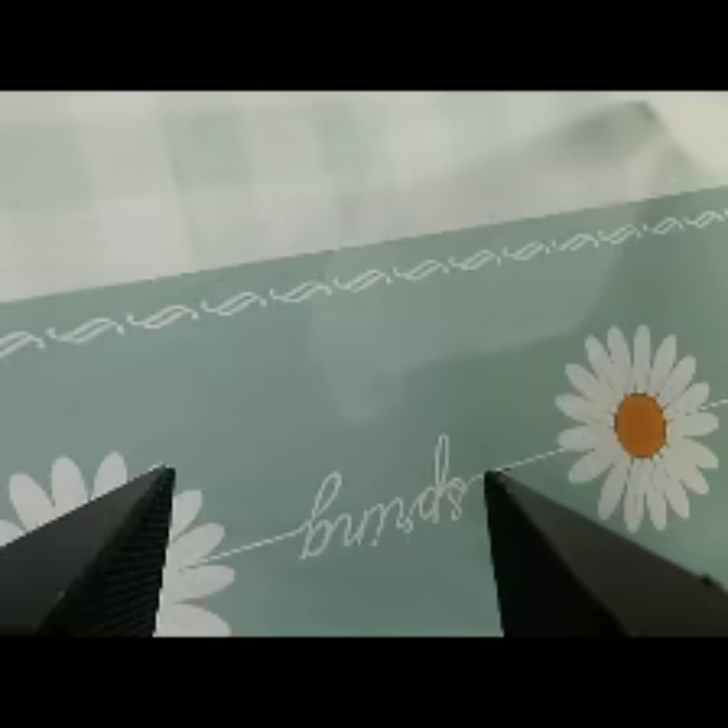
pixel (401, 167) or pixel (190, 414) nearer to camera pixel (190, 414)
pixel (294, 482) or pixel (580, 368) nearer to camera pixel (294, 482)
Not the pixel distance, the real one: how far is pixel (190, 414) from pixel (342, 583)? 4 inches
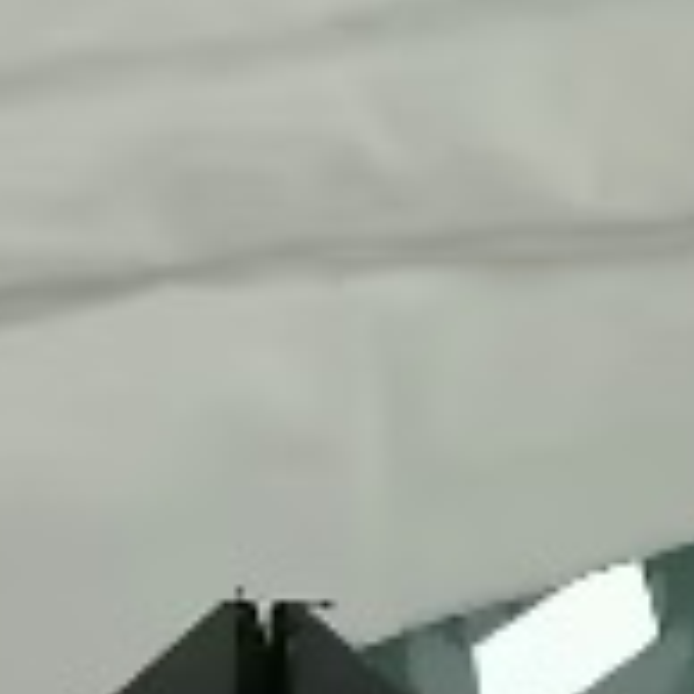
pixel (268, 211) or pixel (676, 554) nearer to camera pixel (268, 211)
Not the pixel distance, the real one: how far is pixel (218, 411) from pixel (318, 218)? 2 inches
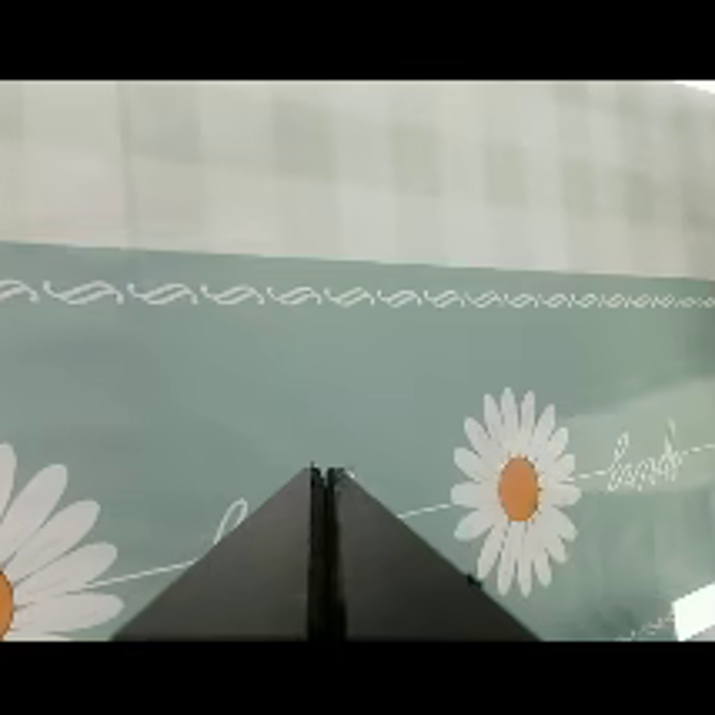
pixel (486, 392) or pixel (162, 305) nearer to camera pixel (162, 305)
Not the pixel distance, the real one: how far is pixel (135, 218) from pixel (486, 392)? 9 inches
